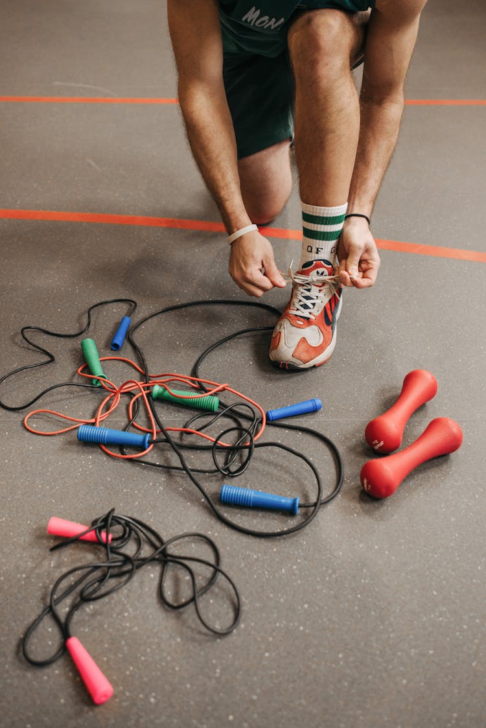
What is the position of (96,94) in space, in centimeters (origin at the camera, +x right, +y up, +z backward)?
(-60, 109, -226)

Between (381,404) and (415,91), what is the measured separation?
181cm

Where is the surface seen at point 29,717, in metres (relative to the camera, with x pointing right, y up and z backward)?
(-0.26, -0.43, -0.68)

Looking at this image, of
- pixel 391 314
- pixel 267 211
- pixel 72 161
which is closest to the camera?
pixel 391 314

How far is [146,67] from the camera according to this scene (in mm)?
2504

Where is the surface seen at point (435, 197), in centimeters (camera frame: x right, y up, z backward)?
(58, 50, -168)

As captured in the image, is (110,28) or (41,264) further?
(110,28)

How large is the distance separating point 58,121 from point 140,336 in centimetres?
126

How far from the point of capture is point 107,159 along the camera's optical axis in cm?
185

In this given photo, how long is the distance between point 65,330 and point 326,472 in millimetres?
650

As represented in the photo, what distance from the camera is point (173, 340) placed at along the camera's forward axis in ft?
3.97

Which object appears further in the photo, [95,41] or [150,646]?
[95,41]

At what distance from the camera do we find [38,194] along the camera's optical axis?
1.67 m

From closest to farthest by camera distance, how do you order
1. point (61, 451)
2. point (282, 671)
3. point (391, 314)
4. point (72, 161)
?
point (282, 671) < point (61, 451) < point (391, 314) < point (72, 161)

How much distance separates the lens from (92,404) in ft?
3.51

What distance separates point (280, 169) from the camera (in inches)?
59.5

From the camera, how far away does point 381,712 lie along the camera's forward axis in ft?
2.28

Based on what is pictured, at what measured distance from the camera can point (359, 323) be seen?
1.27 m

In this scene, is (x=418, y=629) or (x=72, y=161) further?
(x=72, y=161)

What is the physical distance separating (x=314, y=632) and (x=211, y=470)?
1.00 ft

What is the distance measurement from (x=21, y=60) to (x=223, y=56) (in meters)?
1.65

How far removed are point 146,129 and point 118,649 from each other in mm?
1793

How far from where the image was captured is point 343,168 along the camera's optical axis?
42.0 inches
